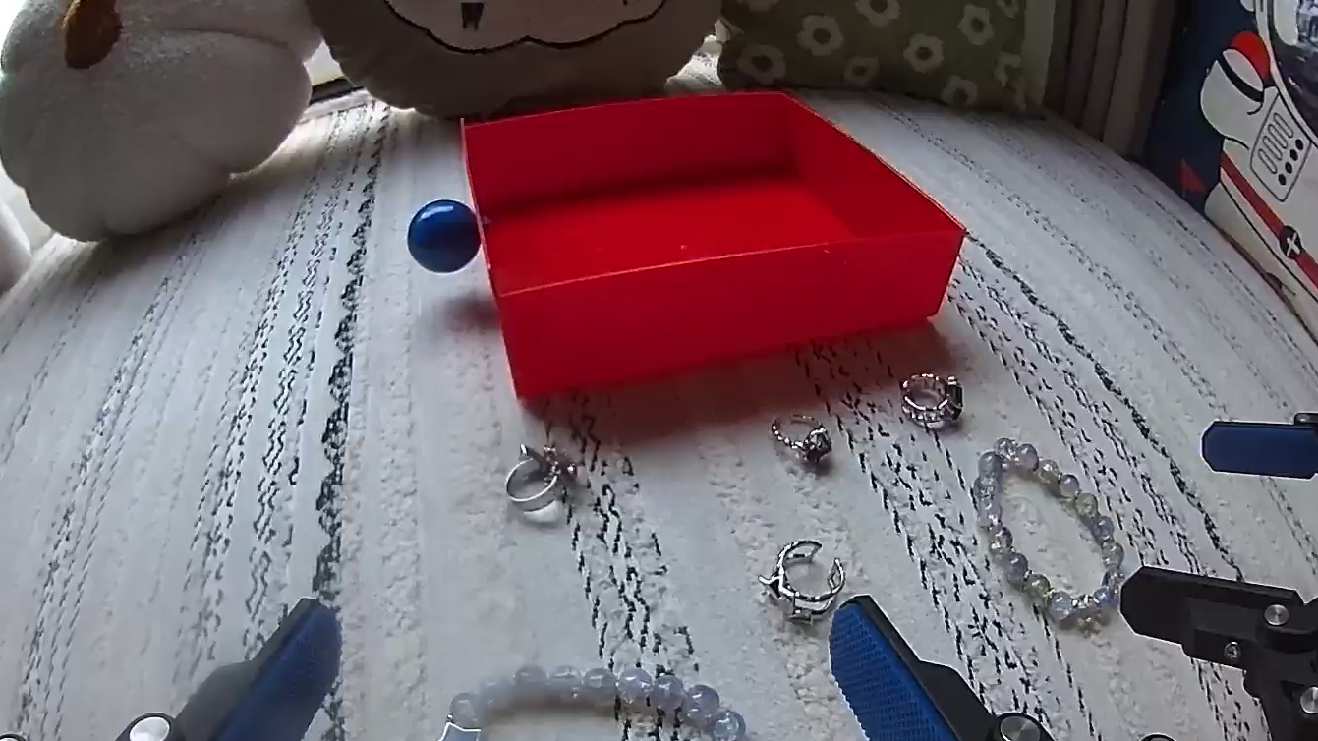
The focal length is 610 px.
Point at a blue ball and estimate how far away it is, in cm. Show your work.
Position in the image: (442, 235)
Edge pixels: (409, 254), (477, 220)
Size in the image = √((477 - 409)² + (254 - 220)²) = 76 px
True size ≈ 3.4 cm
Depth = focal length · true size / size in the image = 610 · 3.4 / 76 = 27.3 cm
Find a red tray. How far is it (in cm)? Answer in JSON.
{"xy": [727, 331], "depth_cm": 22.3}
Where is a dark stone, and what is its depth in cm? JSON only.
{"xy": [801, 441], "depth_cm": 20.8}
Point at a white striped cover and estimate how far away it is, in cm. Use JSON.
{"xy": [138, 518], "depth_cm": 21.1}
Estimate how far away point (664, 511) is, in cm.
19.7
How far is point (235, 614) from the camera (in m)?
0.181
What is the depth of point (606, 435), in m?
0.220
